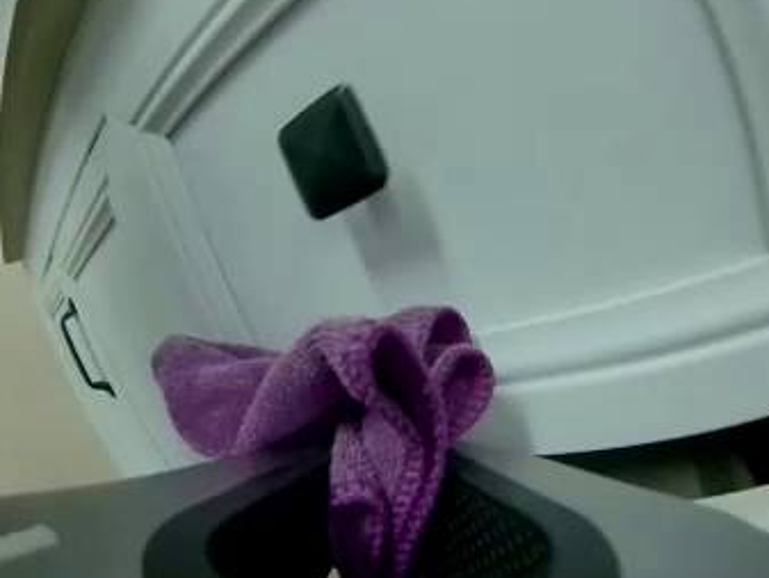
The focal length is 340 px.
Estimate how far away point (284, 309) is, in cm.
13.8
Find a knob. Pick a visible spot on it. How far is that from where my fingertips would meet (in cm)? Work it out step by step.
Where the fingertips would meet: pixel (381, 431), depth ≈ 10.7 cm
Knob: pixel (334, 149), depth ≈ 9.1 cm
Ahead = object depth − fingertip depth = 9.1 − 10.7 = -1.6 cm
Right of the fingertips ≈ -1.2 cm
Down from the fingertips ≈ -8.6 cm
Total distance = √(ahead² + right² + down²) = √((-1.6)² + (-1.2)² + (-8.6)²) = 8.8 cm
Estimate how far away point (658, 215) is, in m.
0.075
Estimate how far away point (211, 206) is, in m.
0.138
